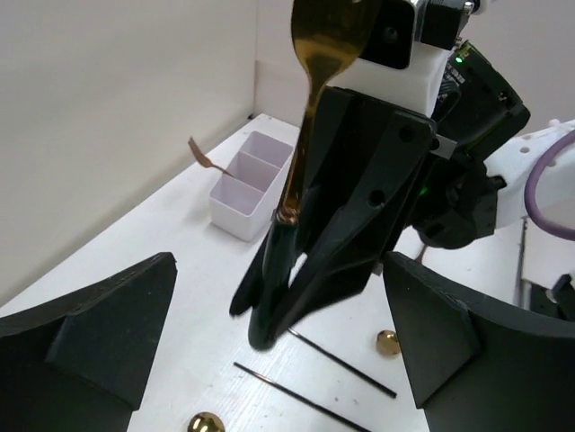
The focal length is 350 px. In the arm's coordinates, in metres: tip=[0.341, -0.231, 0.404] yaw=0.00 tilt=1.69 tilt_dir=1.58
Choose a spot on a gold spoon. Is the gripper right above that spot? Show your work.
Gold spoon: pixel (338, 44)
Going straight down, the gripper lands at: (275, 270)
Offset right in the image ≈ 0.015 m
Offset up in the image ≈ 0.022 m
Image right, in the arm's axes = (cos(yaw), sin(yaw)) = (cos(0.00), sin(0.00)) = (1.000, 0.000)
Image up, in the arm's axes = (-sin(yaw), cos(yaw)) = (0.000, 1.000)
Move = offset right * image right + offset up * image up = 0.015 * (1.000, 0.000) + 0.022 * (0.000, 1.000) = (0.015, 0.022) m
New position = tip + move = (0.341, -0.231) + (0.015, 0.022) = (0.356, -0.209) m
Distance to move = sqrt(0.015^2 + 0.022^2) = 0.027 m
Lined up (within 0.02 m)? 0.027 >= 0.02, so no
